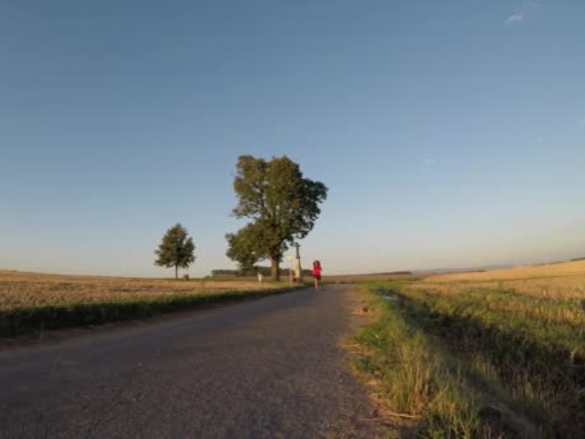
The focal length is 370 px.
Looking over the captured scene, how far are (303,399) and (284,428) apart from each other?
67 cm

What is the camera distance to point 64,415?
111 inches

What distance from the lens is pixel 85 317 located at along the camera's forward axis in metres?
9.08

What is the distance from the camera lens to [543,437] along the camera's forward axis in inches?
110

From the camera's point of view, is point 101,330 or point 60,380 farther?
point 101,330

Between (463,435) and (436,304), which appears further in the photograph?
(436,304)

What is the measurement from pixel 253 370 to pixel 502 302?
9105mm

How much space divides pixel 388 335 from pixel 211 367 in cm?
279

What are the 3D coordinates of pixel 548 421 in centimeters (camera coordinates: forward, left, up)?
(310, -201, -160)

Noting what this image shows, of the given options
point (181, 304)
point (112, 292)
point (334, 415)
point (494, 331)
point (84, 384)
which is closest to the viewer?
point (334, 415)

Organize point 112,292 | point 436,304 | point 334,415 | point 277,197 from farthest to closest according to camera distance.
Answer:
point 277,197
point 112,292
point 436,304
point 334,415

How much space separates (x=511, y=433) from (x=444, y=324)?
259 inches

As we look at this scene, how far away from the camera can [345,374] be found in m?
4.27

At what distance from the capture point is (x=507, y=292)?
1530 cm

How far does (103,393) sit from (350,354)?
3.19 m

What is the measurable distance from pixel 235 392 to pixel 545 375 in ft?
14.3

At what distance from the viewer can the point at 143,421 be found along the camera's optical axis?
2.74 metres

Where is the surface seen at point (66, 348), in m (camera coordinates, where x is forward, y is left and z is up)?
(6.07, 3.86, -2.20)

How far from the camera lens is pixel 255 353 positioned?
5.26m

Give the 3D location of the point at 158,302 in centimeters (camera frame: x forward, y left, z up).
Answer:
(1226, 455, -280)

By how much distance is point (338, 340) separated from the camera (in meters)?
6.31

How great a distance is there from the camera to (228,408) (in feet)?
9.97
